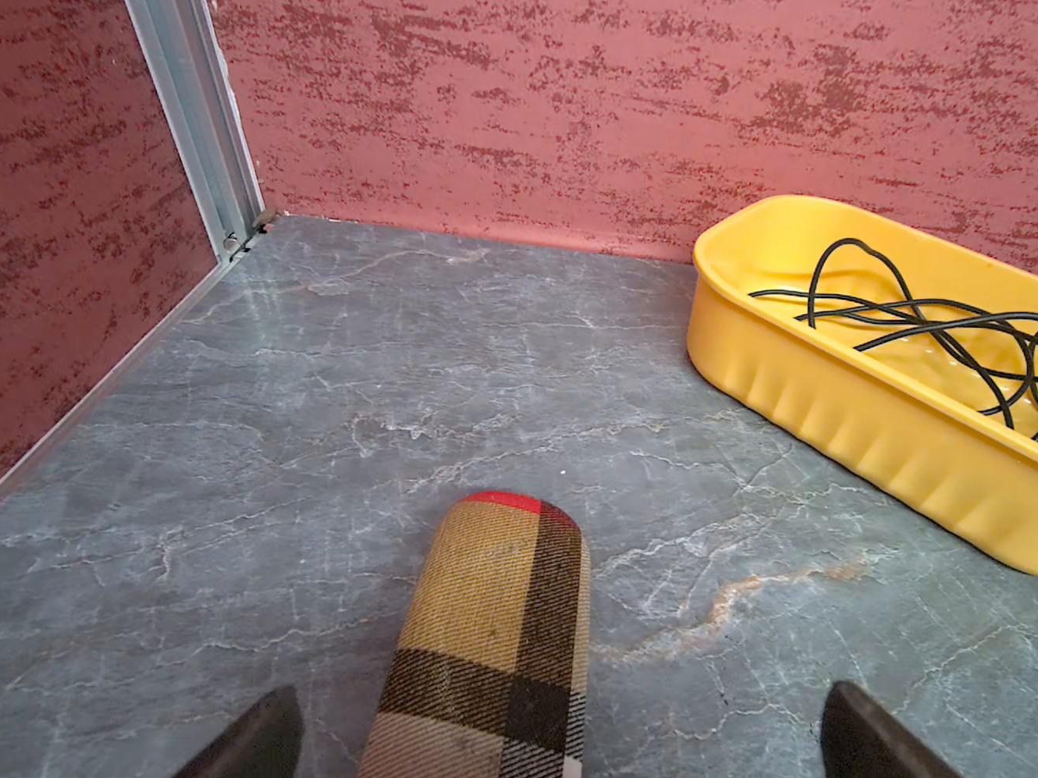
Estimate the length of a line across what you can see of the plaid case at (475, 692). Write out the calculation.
True size ≈ 5.8 cm
Opposite edges: (385, 686), (583, 701)
Size in pixels = sqrt((583 - 385)^2 + (701 - 686)^2) = 199 px
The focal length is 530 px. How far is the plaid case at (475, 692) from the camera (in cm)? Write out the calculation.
Depth = focal length * true size / size in pixels = 530 * 5.8 / 199 = 15.4 cm
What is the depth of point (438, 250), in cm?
39.6
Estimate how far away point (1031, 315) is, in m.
0.286
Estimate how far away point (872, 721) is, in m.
0.081
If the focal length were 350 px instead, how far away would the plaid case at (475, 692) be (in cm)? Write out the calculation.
Depth = focal length * true size / size in pixels = 350 * 5.8 / 199 = 10.2 cm
